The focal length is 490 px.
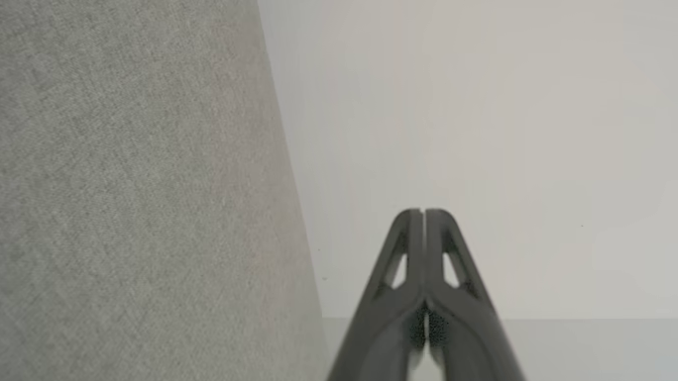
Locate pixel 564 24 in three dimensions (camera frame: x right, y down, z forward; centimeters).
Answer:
(25.3, -18.8, 50.1)

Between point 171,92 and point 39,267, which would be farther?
point 171,92

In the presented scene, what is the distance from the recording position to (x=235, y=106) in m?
0.33

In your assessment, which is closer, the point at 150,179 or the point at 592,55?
the point at 150,179

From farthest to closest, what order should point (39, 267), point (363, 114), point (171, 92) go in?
1. point (363, 114)
2. point (171, 92)
3. point (39, 267)

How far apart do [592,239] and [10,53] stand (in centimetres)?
68.8

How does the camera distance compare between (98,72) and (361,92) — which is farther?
(361,92)

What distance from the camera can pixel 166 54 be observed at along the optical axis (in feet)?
0.84

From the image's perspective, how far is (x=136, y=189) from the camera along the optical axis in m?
0.24

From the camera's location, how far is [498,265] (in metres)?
0.75

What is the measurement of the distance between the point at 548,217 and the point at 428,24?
0.33m

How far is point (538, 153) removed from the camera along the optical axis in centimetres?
60.9

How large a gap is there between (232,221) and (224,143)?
0.165ft

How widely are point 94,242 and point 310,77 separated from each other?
1.453ft

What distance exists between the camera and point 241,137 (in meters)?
0.34

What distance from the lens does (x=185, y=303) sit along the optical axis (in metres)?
0.28

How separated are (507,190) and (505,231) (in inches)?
2.99

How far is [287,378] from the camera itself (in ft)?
1.45

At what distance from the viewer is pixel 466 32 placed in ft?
1.76

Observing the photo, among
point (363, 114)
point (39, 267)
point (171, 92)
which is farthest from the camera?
point (363, 114)

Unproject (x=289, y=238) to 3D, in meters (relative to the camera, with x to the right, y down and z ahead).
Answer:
(-0.041, 0.043, 0.459)

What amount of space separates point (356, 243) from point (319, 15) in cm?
37.2

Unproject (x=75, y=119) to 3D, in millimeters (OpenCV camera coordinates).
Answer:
(-98, -28, 202)
